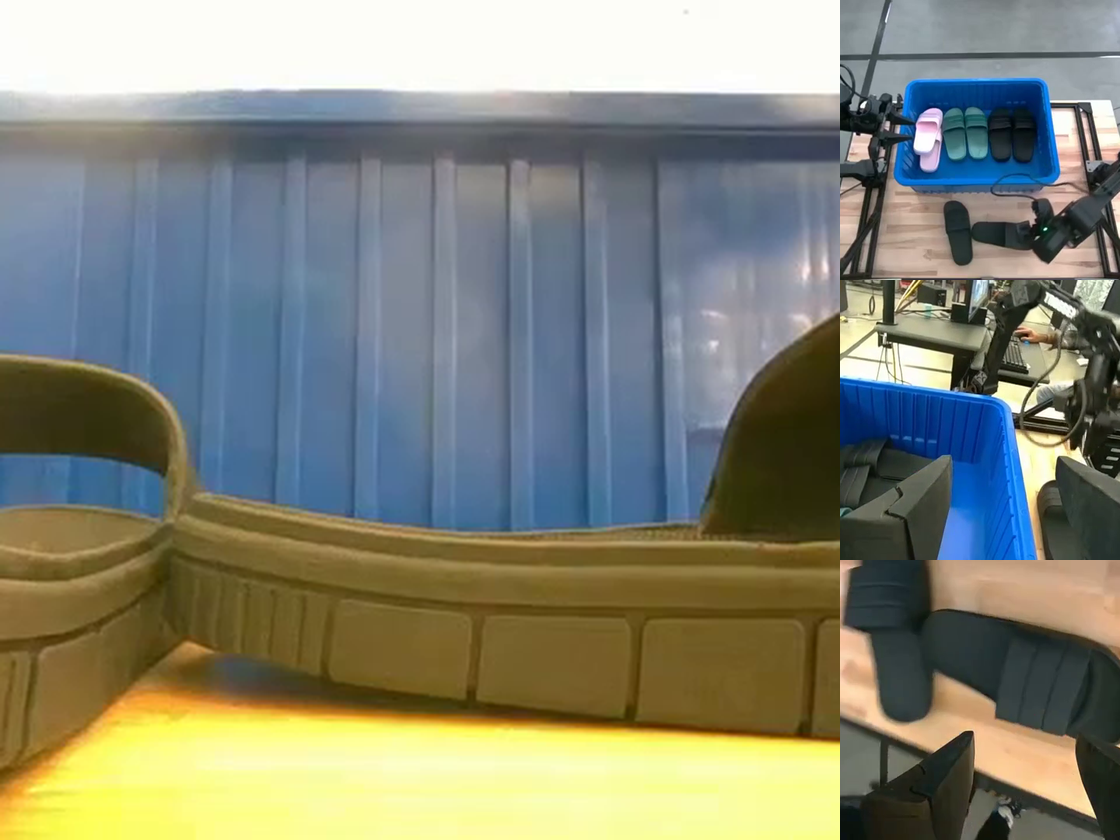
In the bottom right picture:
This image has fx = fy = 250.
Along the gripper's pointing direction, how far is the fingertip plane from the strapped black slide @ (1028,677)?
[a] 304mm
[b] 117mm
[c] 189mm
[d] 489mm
[b] 117mm
